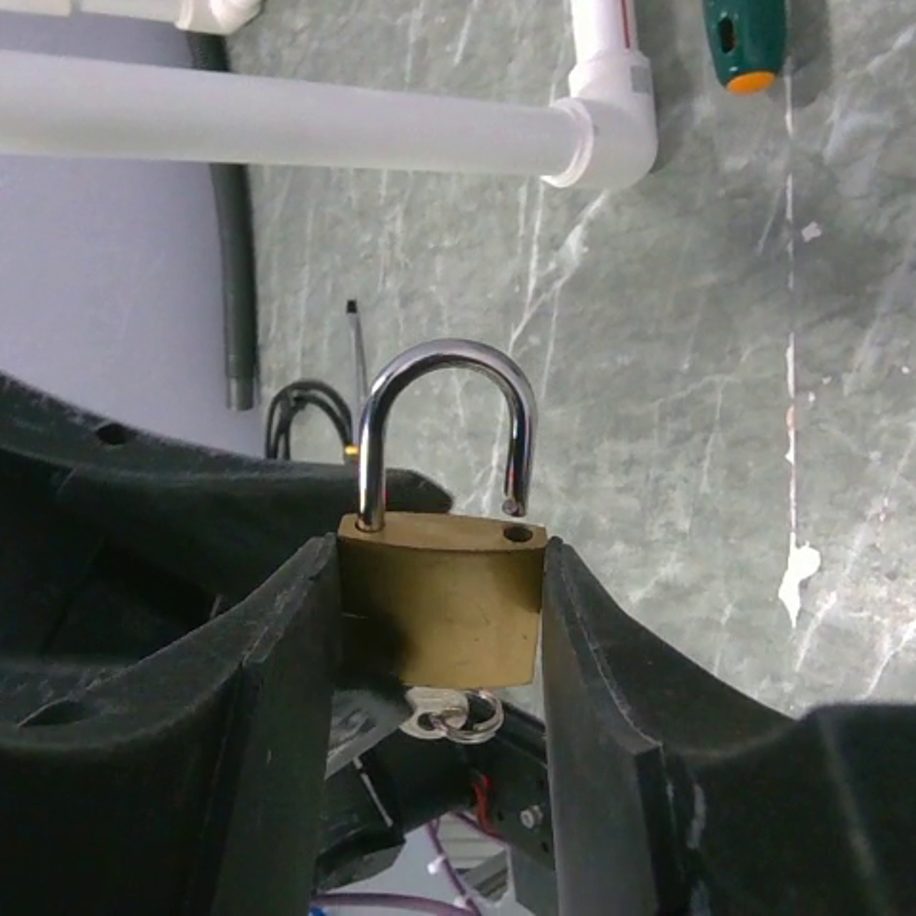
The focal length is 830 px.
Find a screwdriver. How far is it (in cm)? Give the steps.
Position in the image: (743, 48)
Edge pixels: (710, 46), (785, 46)
Span in pixels = 785 - 710 = 75 px
Physical span ≈ 2.5 cm
Depth = focal length · physical span / span in pixels = 830 · 2.5 / 75 = 27.7 cm
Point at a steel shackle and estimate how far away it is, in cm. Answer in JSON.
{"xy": [439, 353], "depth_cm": 14.9}
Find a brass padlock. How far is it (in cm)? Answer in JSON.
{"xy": [439, 571], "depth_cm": 14.1}
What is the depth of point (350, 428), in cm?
58.3
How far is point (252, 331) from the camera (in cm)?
68.8
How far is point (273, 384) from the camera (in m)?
0.683
